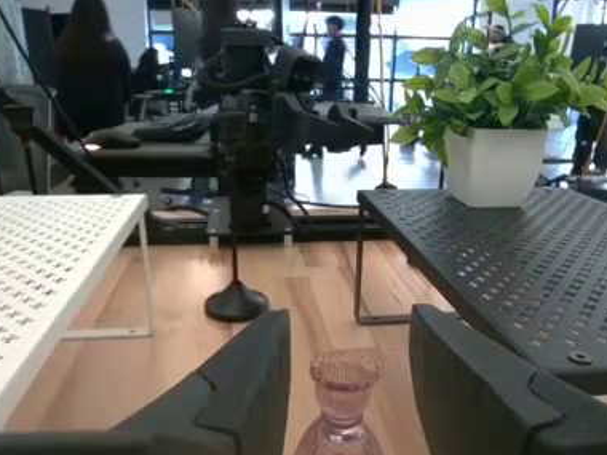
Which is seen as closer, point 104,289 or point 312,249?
point 104,289

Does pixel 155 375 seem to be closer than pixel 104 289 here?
Yes

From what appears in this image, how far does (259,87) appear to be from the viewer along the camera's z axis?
0.604 m

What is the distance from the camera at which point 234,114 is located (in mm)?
599

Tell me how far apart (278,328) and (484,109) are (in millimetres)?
360

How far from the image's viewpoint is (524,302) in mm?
264

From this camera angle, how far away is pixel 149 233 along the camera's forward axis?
0.741 m

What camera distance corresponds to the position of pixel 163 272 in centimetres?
65.0

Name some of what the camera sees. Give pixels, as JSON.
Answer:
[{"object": "pink glass holder", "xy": [339, 436]}]

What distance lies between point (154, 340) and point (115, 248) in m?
0.165

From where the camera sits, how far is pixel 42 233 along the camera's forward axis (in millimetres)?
356

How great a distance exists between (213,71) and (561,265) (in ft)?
1.549

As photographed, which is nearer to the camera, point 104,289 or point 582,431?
point 582,431

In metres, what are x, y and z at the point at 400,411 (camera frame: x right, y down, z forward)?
(0.074, 0.141, 0.392)

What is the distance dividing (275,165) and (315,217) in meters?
0.128

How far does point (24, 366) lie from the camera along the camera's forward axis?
202mm

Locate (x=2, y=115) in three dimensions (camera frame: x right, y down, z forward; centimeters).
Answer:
(-40.3, -14.9, 69.1)

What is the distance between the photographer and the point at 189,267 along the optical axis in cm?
66.4
